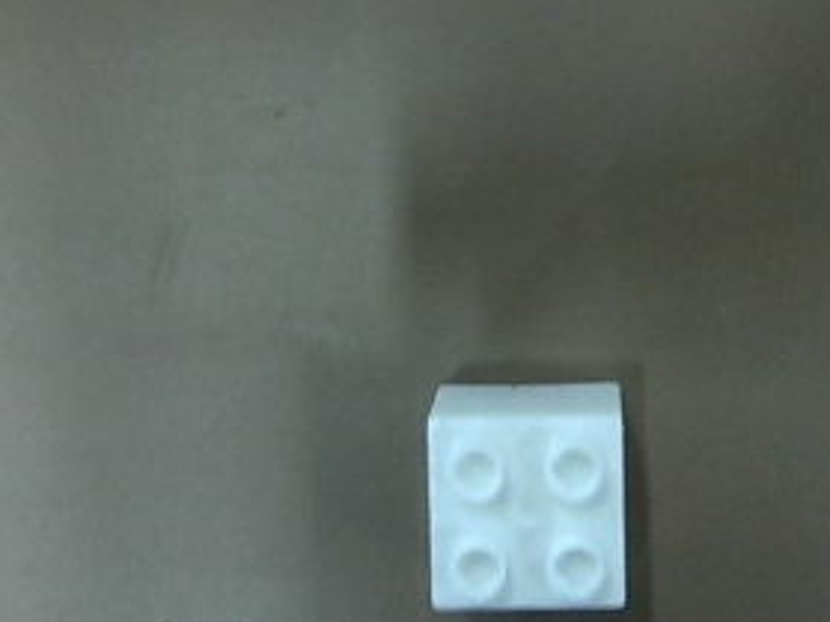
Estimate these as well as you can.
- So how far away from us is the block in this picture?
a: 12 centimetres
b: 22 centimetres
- b
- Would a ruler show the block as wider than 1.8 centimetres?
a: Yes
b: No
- a
